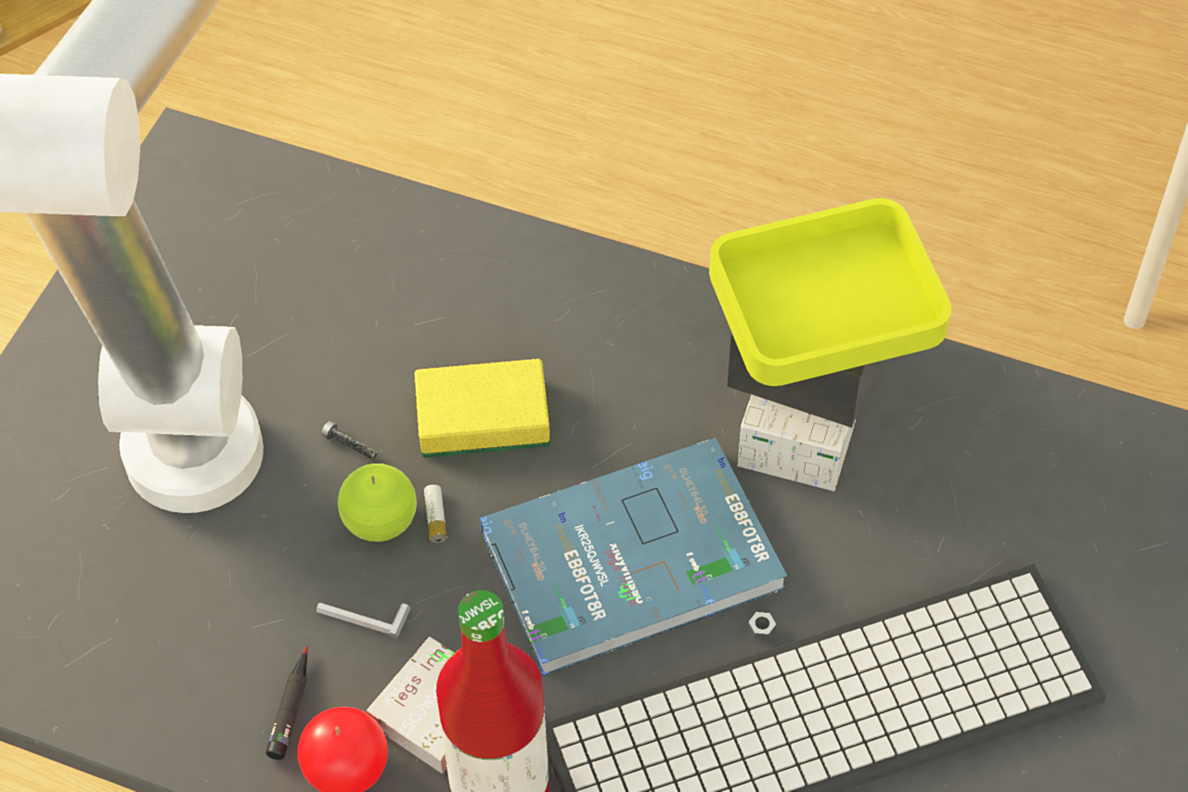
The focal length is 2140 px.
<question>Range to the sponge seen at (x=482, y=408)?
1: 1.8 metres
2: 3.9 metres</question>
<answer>1</answer>
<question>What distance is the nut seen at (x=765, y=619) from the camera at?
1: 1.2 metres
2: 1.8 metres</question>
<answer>2</answer>
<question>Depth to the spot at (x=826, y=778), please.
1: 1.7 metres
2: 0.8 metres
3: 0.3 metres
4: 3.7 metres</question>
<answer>1</answer>
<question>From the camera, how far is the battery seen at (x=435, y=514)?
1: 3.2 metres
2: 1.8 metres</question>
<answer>2</answer>
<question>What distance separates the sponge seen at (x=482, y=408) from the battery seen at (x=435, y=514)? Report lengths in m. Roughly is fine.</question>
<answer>0.1 metres</answer>
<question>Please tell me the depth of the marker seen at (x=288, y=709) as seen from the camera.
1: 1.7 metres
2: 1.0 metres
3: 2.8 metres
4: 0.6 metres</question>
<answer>1</answer>
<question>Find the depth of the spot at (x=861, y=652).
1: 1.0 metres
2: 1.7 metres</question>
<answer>2</answer>
